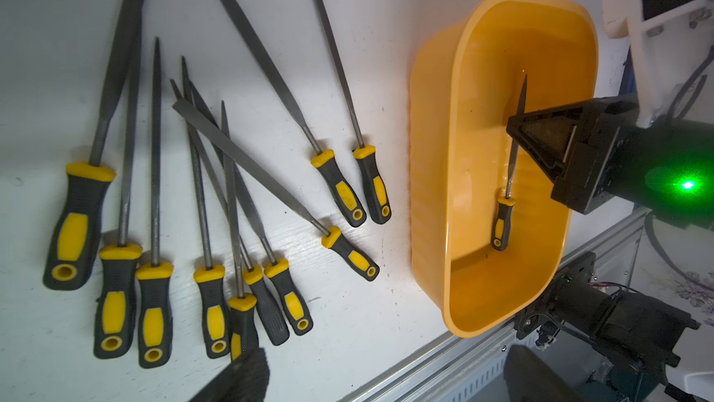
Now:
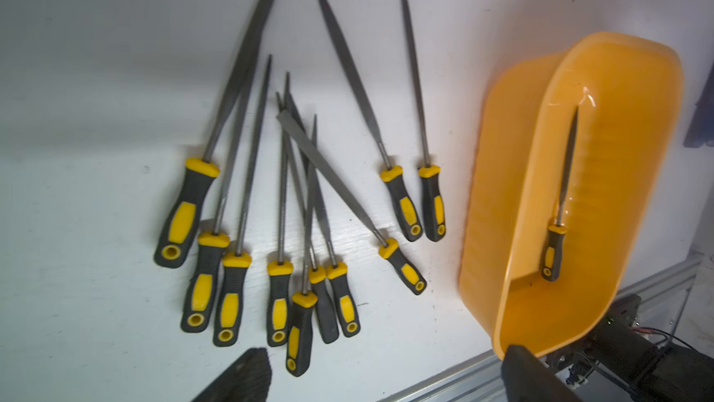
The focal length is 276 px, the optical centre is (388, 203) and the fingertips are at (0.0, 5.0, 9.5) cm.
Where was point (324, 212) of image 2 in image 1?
[252, 207]
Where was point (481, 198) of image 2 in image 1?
[418, 176]
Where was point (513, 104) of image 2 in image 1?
[433, 72]
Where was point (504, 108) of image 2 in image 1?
[427, 78]
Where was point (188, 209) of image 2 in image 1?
[79, 220]
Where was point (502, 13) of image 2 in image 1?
out of view
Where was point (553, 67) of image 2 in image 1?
[461, 27]
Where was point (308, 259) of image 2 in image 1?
[240, 259]
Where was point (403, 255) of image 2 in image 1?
[348, 242]
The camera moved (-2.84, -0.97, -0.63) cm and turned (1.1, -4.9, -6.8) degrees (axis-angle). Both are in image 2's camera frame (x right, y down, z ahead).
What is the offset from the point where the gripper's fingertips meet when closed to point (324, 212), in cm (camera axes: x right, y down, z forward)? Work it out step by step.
Match in image 1: (252, 207)
Lens distortion: small
Without the rotation = (252, 207) rotated by (-1.1, 4.9, 6.8) degrees = (280, 198)
Shift in x = 280 - 324 = -44 px
Pixels from centre = 280 - 388 = -108 px
Depth = (focal length · move right - pixels from centre · move ahead) / shift = (276 · (-2.84) - (-108) · (-0.63)) / (-44) = (-783.84 - 68.04) / (-44) = -851.88 / (-44) = 19.4 cm
Right of the camera = (x - centre x) · depth / focal length = (324 - 388) · 19.4 / 276 = -4.5 cm
Down from the camera = (y - centre y) · depth / focal length = (212 - 203) · 19.4 / 276 = 0.6 cm
From the fingertips = (right, down, depth) - fingertips = (-4.5, 0.6, 19.4) - (0.0, 5.0, 9.5) = (-4.5, -4.4, 9.9) cm
Between the fingers? no
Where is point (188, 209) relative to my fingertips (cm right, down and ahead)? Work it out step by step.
Match in image 1: (79, 220)
Lens distortion: small
Without the rotation = (79, 220) rotated by (-1.1, 4.9, 6.8) degrees = (127, 191)
Shift in x = 127 - 188 = -61 px
Pixels from centre = 127 - 388 = -261 px
Depth = (focal length · move right - pixels from centre · move ahead) / shift = (276 · (-2.84) - (-261) · (-0.63)) / (-61) = (-783.84 - 164.43) / (-61) = -948.27 / (-61) = 15.5 cm
Right of the camera = (x - centre x) · depth / focal length = (188 - 388) · 15.5 / 276 = -11.2 cm
Down from the camera = (y - centre y) · depth / focal length = (209 - 203) · 15.5 / 276 = 0.3 cm
From the fingertips = (right, down, depth) - fingertips = (-11.2, 0.3, 15.5) - (0.0, 5.0, 9.5) = (-11.2, -4.7, 6.0) cm
Between the fingers? no
